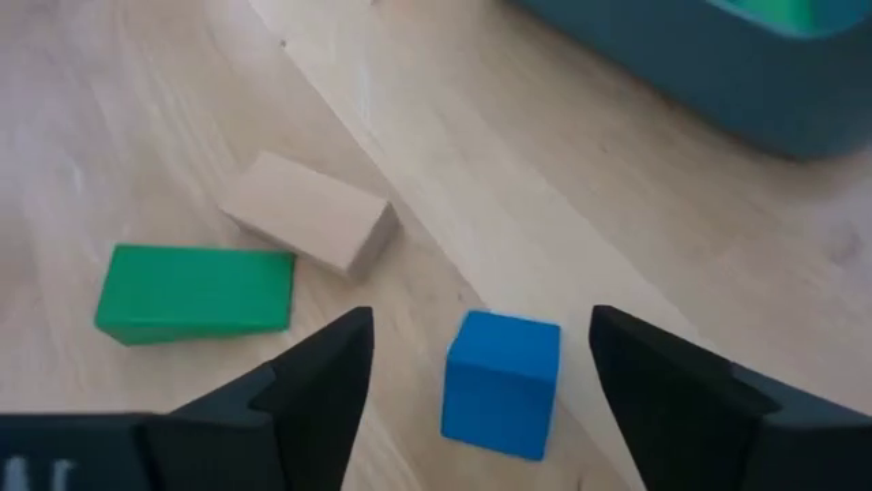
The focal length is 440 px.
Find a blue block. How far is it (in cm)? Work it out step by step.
Pixel: (504, 353)
Edge pixels: (488, 448), (512, 318)
Size in the image = sqrt((512 - 488)^2 + (448 - 318)^2) = 132 px
Actual size ≈ 3.6 cm
Depth = focal length * actual size / size in the image = 440 * 3.6 / 132 = 12.0 cm
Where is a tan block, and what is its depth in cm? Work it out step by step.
Pixel: (314, 213)
Edge pixels: (292, 250), (327, 176)
Size in the image = sqrt((327 - 292)^2 + (250 - 176)^2) = 82 px
Actual size ≈ 3.0 cm
Depth = focal length * actual size / size in the image = 440 * 3.0 / 82 = 16.1 cm
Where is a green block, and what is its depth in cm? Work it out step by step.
Pixel: (183, 292)
Edge pixels: (102, 293), (288, 302)
Size in the image = sqrt((288 - 102)^2 + (302 - 293)^2) = 186 px
Actual size ≈ 5.9 cm
Depth = focal length * actual size / size in the image = 440 * 5.9 / 186 = 14.0 cm
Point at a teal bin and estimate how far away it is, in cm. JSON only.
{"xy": [760, 62], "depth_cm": 12.1}
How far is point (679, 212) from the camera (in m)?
0.15
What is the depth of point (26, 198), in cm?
19.9
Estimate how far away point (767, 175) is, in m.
0.15
